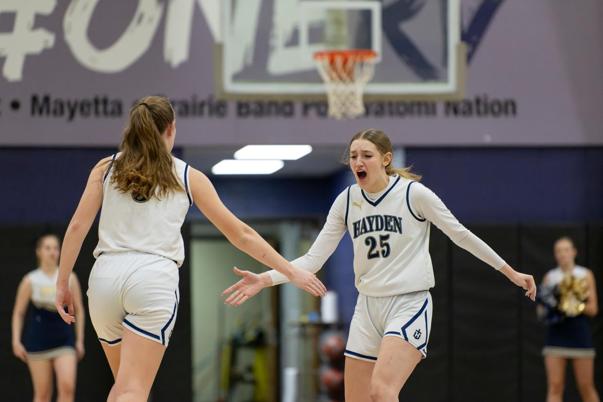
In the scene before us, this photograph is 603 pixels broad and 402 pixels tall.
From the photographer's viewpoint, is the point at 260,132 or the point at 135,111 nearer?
the point at 135,111

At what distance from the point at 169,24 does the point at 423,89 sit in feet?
12.2

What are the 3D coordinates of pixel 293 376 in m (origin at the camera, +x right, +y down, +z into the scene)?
(-0.12, 2.92, 25.03)

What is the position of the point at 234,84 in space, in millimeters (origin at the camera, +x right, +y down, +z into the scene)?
(-858, -1494, 19359)

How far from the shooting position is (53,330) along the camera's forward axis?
16.6 meters

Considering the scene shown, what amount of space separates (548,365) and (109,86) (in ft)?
23.2

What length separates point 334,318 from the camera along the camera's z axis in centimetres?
2402

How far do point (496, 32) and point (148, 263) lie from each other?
14982 mm

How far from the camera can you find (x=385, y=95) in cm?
1986

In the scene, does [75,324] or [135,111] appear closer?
[135,111]

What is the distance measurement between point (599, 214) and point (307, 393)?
5.86m

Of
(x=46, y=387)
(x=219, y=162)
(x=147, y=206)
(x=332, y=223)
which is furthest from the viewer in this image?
(x=219, y=162)

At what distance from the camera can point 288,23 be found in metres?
19.7

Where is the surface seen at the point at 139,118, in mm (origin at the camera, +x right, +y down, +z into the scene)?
(-813, -412, 7543)

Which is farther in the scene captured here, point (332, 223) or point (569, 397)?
point (569, 397)

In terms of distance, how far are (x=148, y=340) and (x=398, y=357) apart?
6.40ft

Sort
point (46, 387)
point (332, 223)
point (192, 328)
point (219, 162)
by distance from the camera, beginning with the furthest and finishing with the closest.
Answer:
1. point (219, 162)
2. point (192, 328)
3. point (46, 387)
4. point (332, 223)

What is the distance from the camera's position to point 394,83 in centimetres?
1984

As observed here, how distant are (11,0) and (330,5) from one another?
444 cm

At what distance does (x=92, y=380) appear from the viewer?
19578 millimetres

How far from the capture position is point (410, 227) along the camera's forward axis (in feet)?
30.2

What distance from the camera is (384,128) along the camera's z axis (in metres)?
21.2

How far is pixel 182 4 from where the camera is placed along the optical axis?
2070cm
